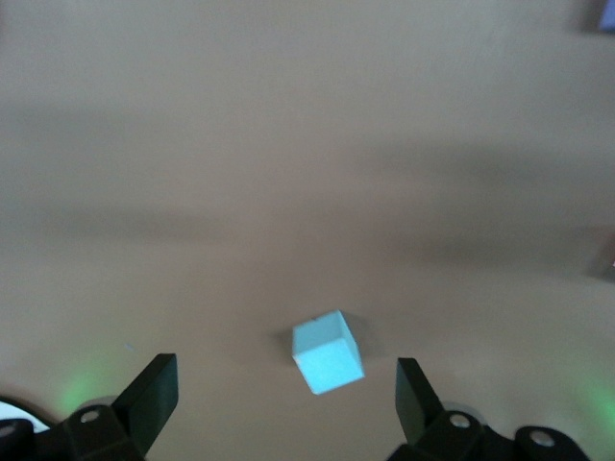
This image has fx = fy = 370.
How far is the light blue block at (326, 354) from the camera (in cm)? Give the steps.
Real size ≈ 8.0 cm
Edges: (312, 319), (339, 386)
Size in pixels = √((339 - 312)² + (386 - 319)²) = 72 px
Distance from the camera = focal length · real size / size in pixels = 370 · 8.0 / 72 = 41.1 cm
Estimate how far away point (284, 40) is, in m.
0.328
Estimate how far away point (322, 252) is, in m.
0.416
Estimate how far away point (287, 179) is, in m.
0.380
